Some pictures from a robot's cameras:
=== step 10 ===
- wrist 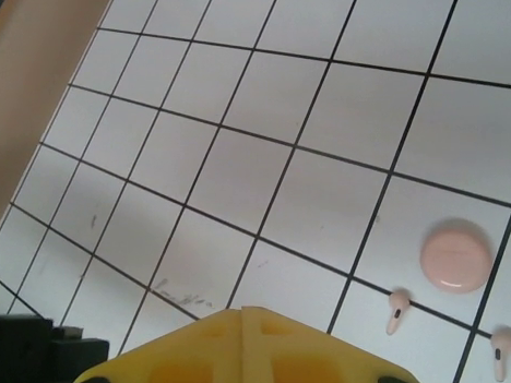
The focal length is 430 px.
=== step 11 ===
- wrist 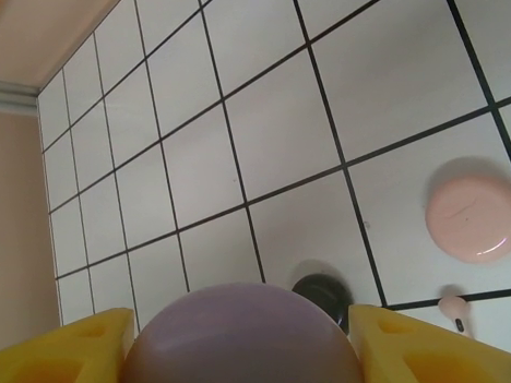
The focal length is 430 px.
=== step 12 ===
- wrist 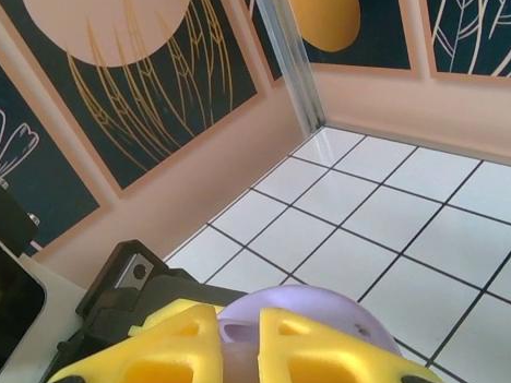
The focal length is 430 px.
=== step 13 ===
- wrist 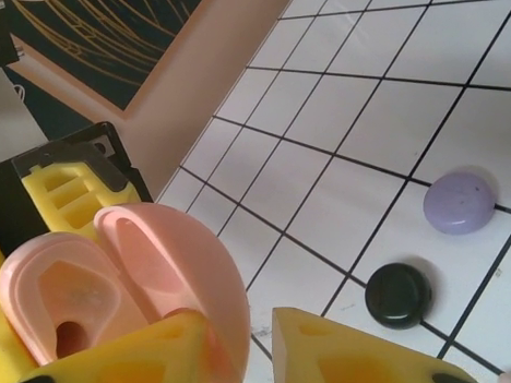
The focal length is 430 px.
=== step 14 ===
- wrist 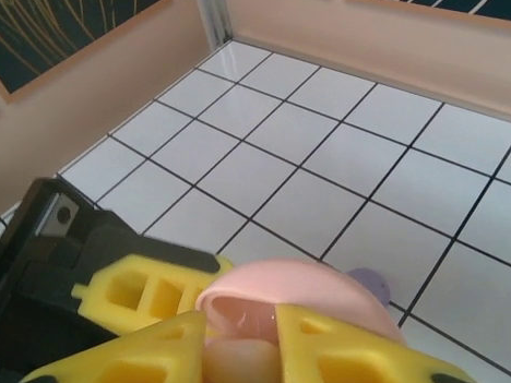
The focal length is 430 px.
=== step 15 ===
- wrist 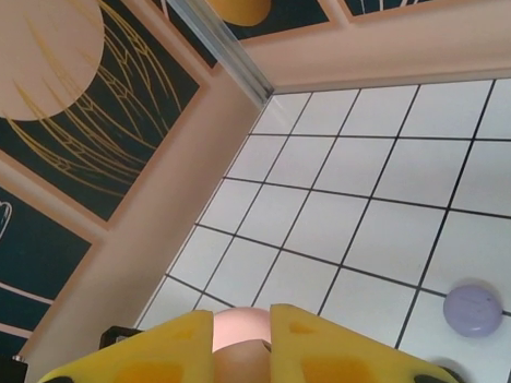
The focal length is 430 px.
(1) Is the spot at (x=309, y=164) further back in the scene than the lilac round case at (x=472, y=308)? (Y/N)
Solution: Y
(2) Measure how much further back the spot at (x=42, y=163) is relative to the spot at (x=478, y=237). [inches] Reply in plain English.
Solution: About 6.7 inches further away.
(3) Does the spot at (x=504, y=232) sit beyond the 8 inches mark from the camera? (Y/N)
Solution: Y
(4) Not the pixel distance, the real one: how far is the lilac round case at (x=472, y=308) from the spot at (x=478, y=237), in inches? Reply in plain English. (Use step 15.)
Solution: My estimate is 3.5 inches.
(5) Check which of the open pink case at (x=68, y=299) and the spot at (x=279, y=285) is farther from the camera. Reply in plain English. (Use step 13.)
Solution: The spot at (x=279, y=285) sits farther back.
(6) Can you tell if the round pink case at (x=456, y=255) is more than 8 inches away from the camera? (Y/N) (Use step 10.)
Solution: Y
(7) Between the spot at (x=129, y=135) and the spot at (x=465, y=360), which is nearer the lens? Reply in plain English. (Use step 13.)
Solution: The spot at (x=465, y=360) is nearer the lens.
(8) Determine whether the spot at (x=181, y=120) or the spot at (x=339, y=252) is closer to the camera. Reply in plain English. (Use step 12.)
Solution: the spot at (x=339, y=252)
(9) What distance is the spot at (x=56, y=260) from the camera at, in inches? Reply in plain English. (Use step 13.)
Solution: That's 3.3 inches.
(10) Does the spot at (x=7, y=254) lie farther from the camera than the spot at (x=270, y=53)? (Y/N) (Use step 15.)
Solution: N
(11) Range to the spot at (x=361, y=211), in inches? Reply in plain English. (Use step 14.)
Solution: 19.9 inches.
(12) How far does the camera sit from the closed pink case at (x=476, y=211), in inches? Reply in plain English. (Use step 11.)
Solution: 9.3 inches.
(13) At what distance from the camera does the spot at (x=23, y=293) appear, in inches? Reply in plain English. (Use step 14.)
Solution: The camera is 4.6 inches from the spot at (x=23, y=293).
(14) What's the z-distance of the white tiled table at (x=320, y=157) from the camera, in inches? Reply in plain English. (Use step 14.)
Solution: Looks like 22.4 inches.
